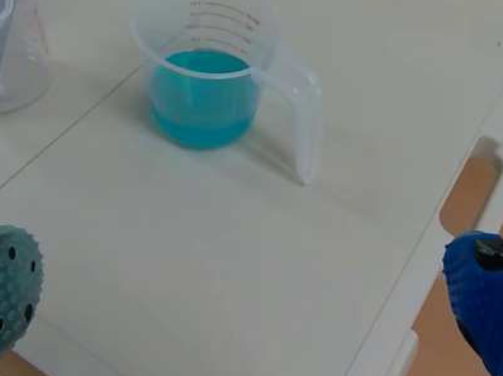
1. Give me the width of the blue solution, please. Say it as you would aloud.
seventy-four millimetres
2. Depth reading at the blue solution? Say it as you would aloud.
three hundred twenty-three millimetres
